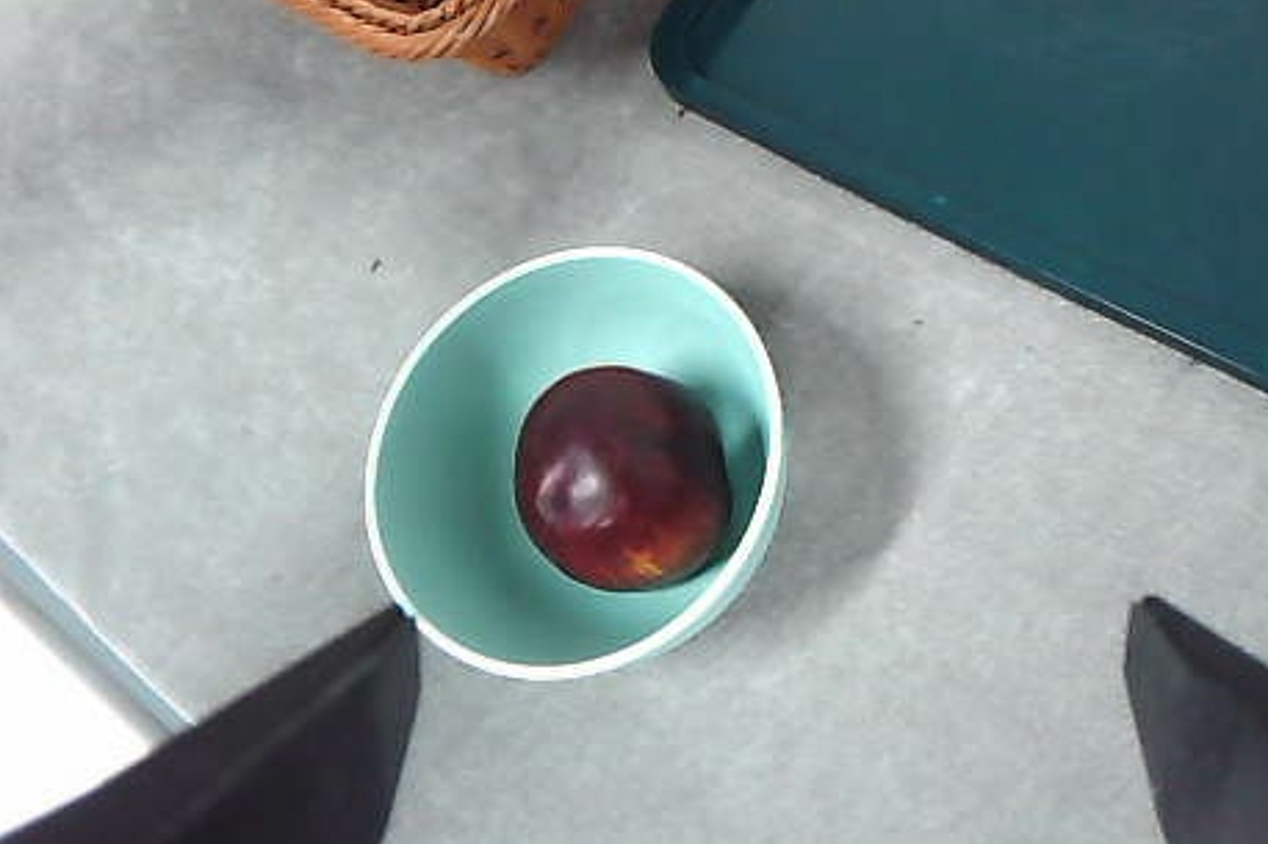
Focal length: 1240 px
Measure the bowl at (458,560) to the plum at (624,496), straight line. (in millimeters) 63 millimeters
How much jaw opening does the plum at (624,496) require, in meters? 0.058 meters
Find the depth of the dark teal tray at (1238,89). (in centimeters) 37.7 centimeters
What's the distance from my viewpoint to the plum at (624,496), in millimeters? 326 millimeters
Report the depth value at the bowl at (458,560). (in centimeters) 35.6 centimeters
